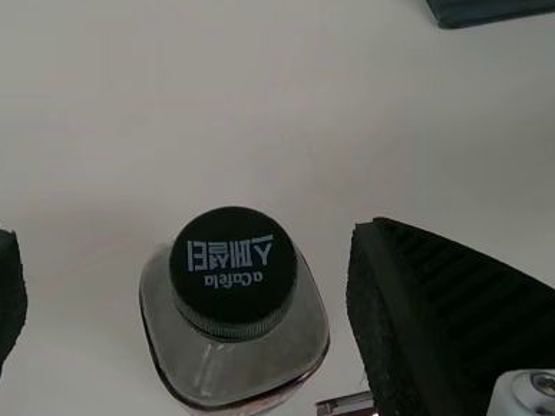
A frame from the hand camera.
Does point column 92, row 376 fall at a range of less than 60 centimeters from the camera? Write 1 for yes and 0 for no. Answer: 1
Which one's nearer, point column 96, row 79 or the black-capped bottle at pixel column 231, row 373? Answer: The black-capped bottle at pixel column 231, row 373.
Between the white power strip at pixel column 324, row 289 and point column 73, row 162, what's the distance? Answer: No white power strip visible.
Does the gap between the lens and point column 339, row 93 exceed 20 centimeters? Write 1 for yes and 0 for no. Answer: 1
